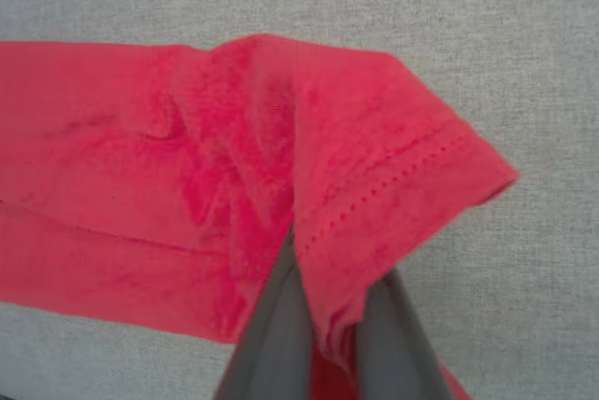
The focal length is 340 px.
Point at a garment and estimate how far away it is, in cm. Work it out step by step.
Location: (157, 141)
Edges: (158, 329), (212, 49)
Span in pixels = √((212 − 158)² + (329 − 49)²) = 285 px
Real span ≈ 14.2 cm
Depth = focal length × real span / span in pixels = 340 × 14.2 / 285 = 16.9 cm
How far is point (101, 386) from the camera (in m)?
0.188
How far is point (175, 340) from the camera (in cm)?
17.1
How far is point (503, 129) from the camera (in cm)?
13.5
